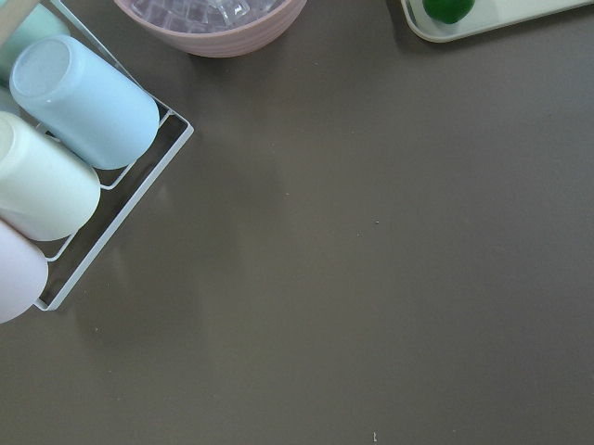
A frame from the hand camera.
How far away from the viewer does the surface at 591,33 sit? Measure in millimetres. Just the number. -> 426
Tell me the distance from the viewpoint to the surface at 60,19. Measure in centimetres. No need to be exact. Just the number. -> 38
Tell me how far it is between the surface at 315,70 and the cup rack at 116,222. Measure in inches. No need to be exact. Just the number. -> 10
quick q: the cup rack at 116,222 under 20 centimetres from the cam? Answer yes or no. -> no
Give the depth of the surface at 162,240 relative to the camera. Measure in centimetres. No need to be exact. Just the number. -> 42
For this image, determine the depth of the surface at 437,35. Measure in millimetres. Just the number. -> 431
